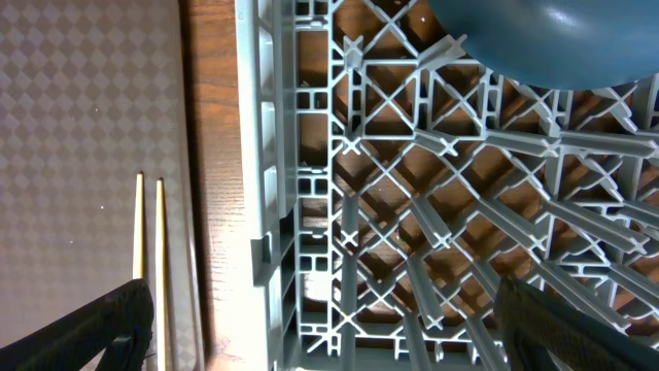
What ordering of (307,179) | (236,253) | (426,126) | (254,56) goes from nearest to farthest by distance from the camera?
1. (254,56)
2. (426,126)
3. (307,179)
4. (236,253)

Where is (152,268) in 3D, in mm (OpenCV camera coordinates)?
(-162, 79, 310)

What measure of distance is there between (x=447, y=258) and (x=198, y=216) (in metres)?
0.223

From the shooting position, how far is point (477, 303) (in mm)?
296

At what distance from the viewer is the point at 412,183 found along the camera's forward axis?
0.912 feet

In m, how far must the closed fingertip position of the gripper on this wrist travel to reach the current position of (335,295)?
0.215

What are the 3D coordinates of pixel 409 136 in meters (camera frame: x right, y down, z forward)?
(0.063, -0.036, 0.253)

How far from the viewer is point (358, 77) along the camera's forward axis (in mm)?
253

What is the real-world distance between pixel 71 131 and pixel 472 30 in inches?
12.75

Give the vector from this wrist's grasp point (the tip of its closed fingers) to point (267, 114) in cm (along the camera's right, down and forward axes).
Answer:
(-3.7, -7.8, 11.5)

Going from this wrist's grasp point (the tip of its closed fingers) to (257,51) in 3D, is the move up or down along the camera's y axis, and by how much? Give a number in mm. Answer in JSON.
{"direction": "up", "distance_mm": 105}

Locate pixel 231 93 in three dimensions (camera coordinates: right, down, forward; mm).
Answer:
(-78, -74, 273)

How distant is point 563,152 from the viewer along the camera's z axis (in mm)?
248

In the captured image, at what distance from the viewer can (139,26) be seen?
0.267m

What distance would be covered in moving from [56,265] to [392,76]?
357 mm

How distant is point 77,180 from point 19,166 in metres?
0.056

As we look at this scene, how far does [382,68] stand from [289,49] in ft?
0.234

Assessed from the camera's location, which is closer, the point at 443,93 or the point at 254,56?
the point at 254,56

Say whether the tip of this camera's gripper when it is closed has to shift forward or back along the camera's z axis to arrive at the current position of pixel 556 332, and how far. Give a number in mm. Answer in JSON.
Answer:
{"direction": "back", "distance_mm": 24}

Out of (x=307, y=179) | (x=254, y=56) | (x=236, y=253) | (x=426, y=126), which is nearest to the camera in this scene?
(x=254, y=56)

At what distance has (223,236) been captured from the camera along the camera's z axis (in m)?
0.300

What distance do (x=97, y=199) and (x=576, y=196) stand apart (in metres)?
0.408

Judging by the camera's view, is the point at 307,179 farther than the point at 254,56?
Yes

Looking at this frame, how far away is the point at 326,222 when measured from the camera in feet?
0.941

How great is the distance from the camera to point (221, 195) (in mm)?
292

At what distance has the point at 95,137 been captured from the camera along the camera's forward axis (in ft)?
0.950

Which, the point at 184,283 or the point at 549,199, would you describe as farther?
the point at 184,283
